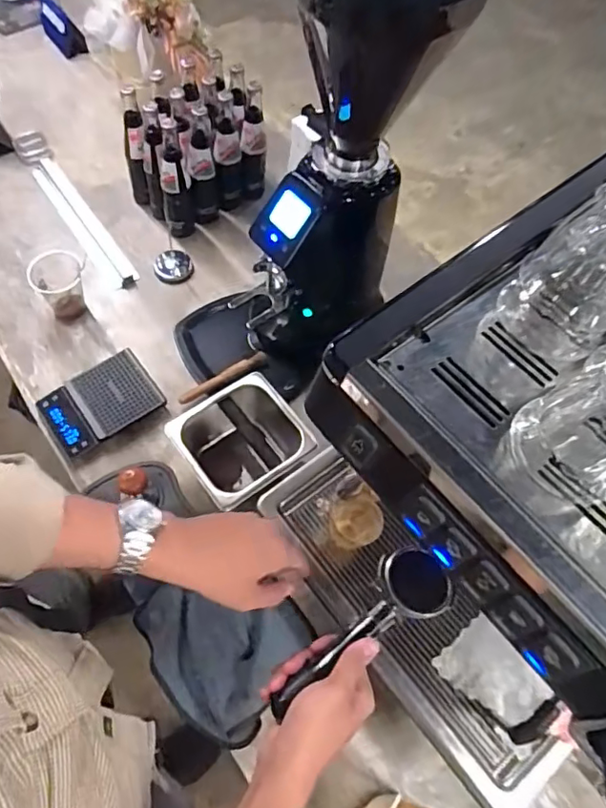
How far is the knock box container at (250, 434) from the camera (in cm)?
84.8
